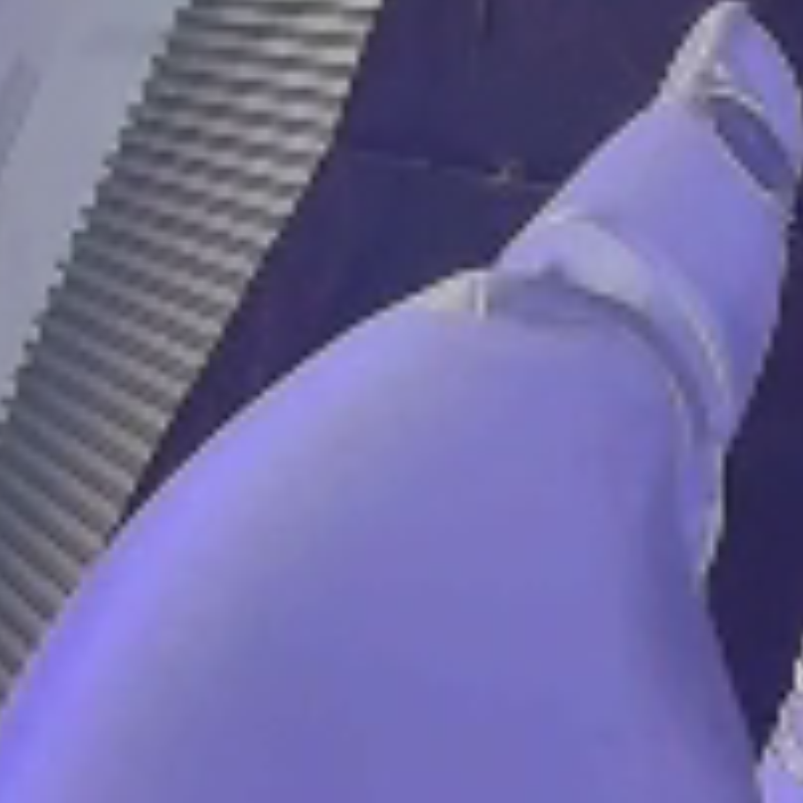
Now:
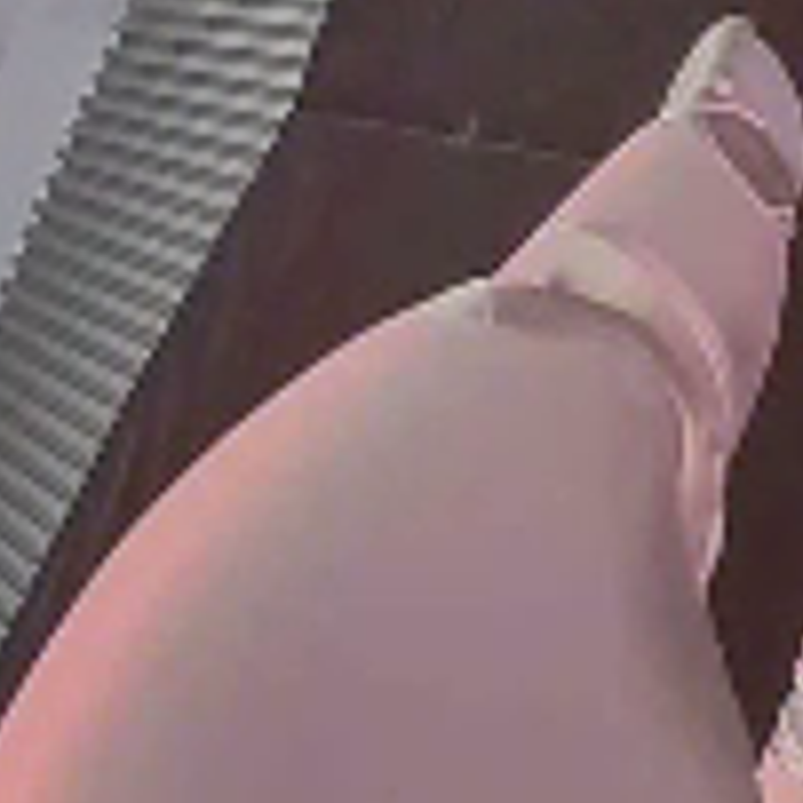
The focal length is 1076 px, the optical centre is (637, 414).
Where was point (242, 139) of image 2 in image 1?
[276, 172]
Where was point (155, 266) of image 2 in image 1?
[188, 298]
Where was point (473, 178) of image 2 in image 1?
[510, 218]
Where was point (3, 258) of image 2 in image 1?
[39, 289]
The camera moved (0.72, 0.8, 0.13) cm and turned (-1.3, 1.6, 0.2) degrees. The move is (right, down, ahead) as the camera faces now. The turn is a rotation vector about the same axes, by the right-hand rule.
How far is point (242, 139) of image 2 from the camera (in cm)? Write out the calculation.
In image 1: (276, 172)
Lens distortion: too large to triangulate
Estimated depth ≈ 129.4 cm
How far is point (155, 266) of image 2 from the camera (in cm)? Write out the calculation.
In image 1: (188, 298)
Lens distortion: too large to triangulate
Estimated depth ≈ 130.8 cm
